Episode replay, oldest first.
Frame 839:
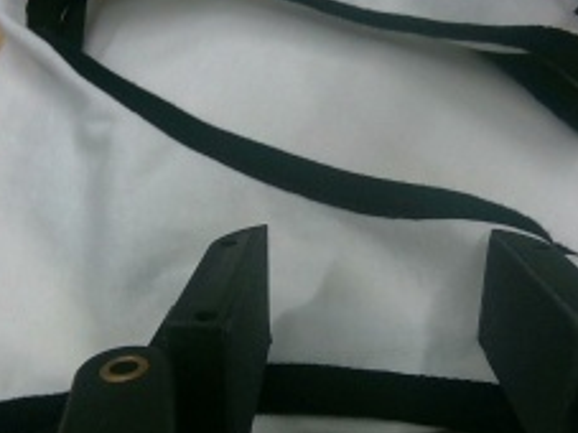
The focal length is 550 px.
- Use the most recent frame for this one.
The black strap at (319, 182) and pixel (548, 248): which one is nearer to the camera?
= pixel (548, 248)
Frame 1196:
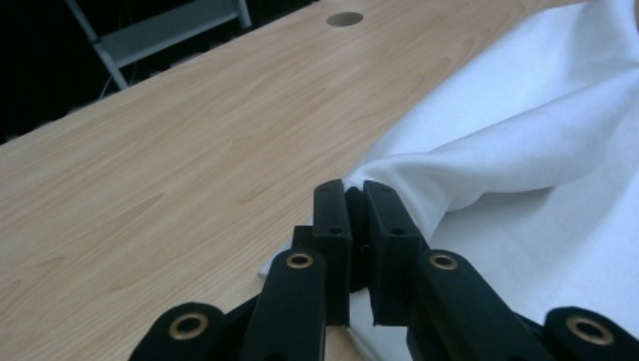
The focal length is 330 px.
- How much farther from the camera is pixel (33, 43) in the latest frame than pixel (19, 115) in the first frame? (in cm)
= 121.5
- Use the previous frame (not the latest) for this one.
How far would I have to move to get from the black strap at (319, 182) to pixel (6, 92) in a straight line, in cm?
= 9.6
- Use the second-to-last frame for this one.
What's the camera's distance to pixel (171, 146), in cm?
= 14.2
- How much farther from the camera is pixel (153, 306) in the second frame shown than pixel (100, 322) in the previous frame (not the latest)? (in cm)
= 6.9
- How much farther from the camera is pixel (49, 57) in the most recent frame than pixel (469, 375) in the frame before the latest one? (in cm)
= 135.0
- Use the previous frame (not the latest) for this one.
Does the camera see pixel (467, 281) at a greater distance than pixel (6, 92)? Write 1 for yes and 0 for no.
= 0
